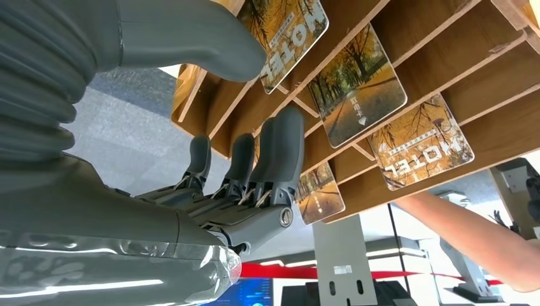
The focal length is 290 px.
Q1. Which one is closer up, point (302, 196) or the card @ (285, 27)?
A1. The card @ (285, 27), by the look of it.

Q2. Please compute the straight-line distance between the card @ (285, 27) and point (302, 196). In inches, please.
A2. Approximately 5.0 in.

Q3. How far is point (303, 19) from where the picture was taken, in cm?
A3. 11.5 cm from the camera.

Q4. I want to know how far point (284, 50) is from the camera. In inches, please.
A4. It's 4.9 in away.

